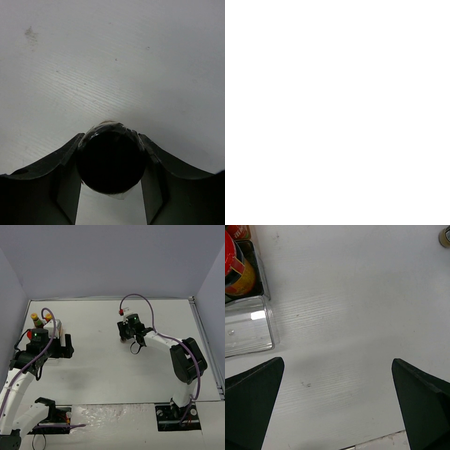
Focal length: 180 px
* **camera-to-point 341,412 distance (metres):** 0.346
* **real distance point 292,248 to point 445,359 (metres):** 0.373
* **point 292,248 depth (metres):** 0.333
